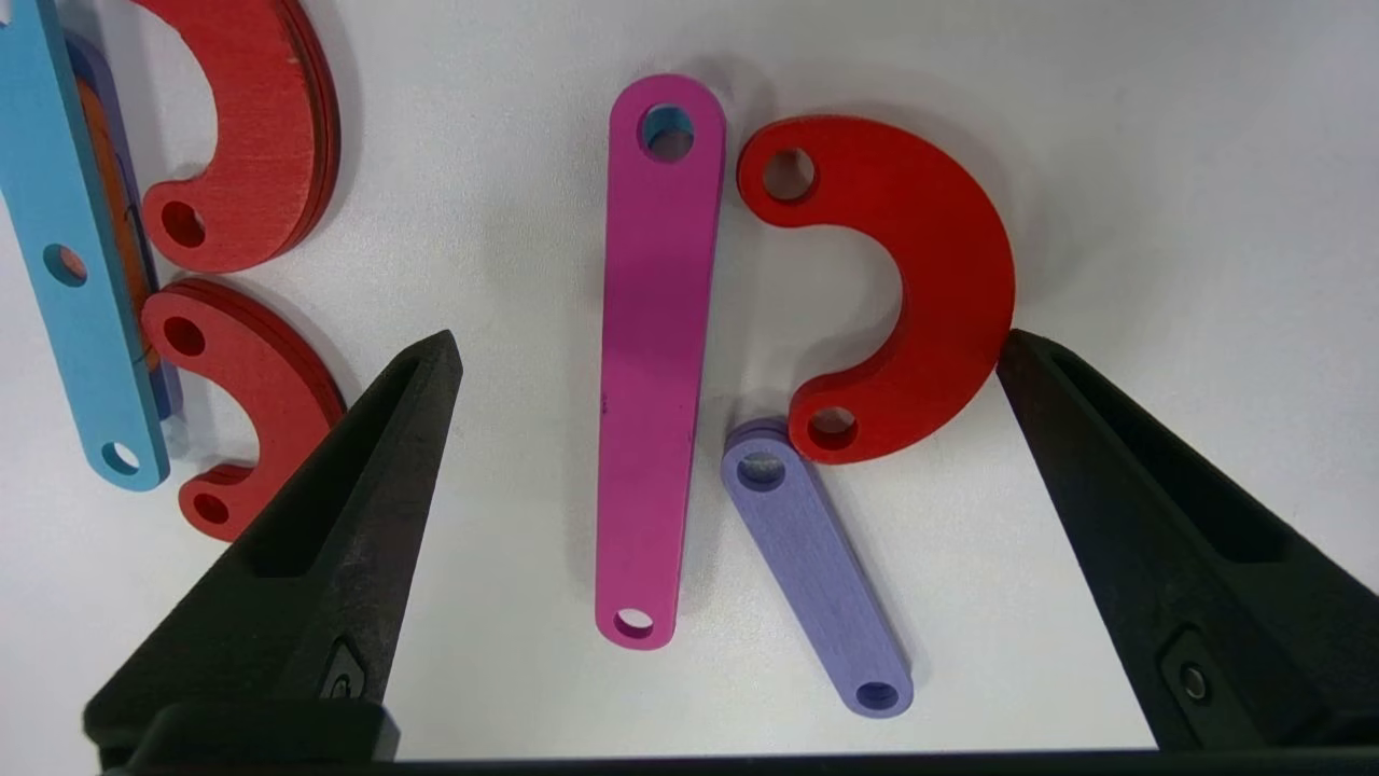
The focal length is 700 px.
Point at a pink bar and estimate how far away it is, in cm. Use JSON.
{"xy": [663, 192], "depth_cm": 12.2}
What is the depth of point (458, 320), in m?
0.152
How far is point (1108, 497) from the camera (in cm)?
9.1
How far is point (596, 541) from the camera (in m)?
0.174
